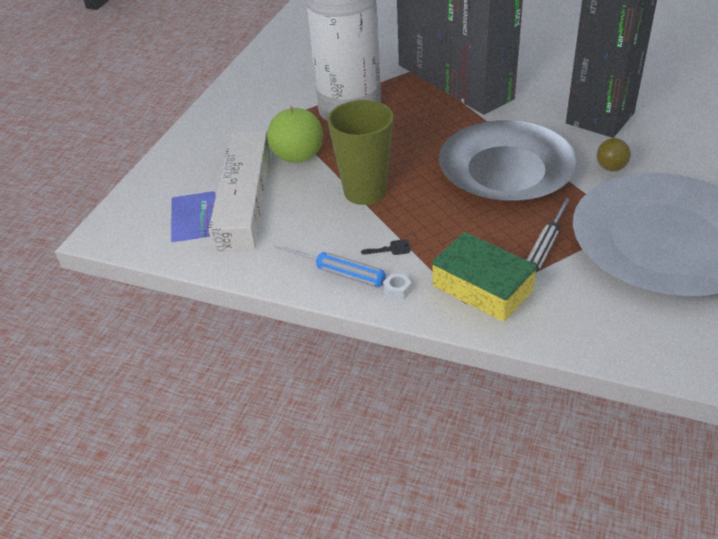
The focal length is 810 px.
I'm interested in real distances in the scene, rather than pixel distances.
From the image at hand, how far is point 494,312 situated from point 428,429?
2.400ft

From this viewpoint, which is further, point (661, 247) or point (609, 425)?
point (609, 425)

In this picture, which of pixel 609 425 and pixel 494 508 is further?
pixel 609 425

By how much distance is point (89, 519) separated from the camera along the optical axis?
1405 mm

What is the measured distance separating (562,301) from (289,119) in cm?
40.1

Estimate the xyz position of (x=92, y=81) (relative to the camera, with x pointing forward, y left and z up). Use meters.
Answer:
(2.524, 0.831, 0.587)

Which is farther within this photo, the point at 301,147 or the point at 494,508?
the point at 494,508

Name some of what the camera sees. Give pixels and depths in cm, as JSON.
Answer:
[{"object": "plate", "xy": [508, 160], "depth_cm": 100.5}, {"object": "screwdriver", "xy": [345, 267], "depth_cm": 86.1}, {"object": "cup", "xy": [362, 151], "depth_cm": 90.1}]

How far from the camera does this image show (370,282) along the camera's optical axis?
852 millimetres

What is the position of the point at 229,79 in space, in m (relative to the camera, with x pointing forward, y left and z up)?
(1.201, 0.193, 0.282)

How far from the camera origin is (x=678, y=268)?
0.849m

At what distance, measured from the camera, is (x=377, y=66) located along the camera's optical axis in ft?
3.486

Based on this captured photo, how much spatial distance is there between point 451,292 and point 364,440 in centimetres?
71.7

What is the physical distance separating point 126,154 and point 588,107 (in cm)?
151.6

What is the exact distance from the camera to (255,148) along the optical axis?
1005 millimetres

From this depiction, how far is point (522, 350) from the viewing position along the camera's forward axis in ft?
2.578

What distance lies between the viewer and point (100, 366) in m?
1.662

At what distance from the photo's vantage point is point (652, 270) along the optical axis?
0.848 m
